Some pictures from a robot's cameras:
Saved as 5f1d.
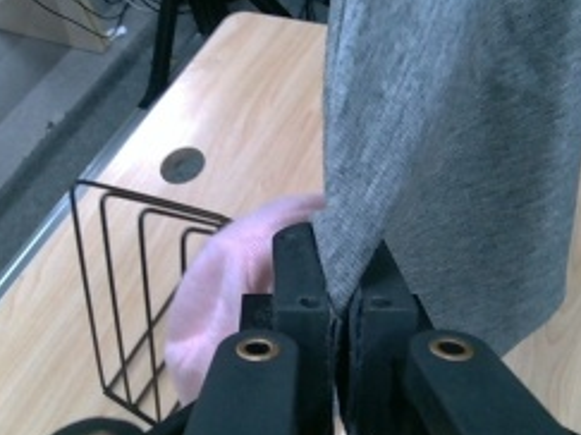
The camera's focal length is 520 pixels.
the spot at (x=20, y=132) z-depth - 1.52 m.
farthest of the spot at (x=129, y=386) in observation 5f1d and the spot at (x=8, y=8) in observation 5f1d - The spot at (x=8, y=8) in observation 5f1d.
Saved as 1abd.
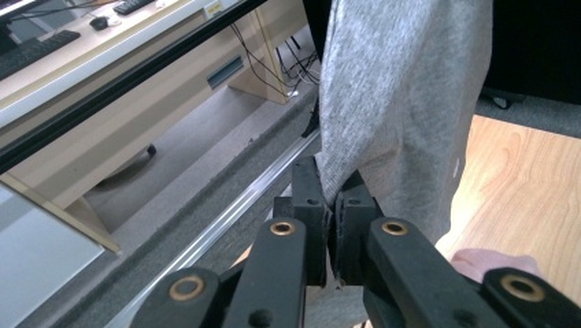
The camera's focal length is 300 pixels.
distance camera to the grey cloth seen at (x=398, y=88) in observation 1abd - 0.09 m.
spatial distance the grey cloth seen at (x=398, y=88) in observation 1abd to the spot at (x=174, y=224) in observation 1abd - 1.39 m.
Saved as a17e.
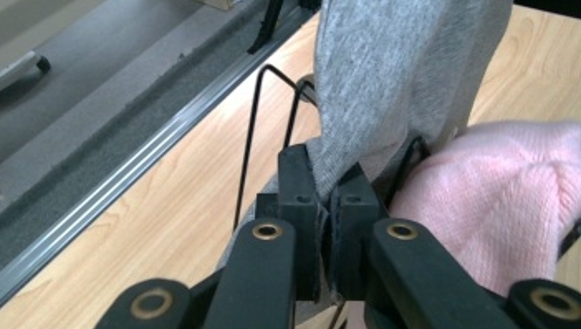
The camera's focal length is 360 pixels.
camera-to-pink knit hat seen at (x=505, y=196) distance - 0.12 m.
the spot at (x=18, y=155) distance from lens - 1.24 m.
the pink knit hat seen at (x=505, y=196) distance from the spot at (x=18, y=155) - 1.53 m.
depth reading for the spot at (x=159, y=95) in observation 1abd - 1.22 m.
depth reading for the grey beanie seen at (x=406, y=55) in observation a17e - 0.09 m.
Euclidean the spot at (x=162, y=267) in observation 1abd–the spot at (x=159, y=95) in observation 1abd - 0.70 m.
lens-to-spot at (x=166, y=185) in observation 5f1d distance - 0.54 m.
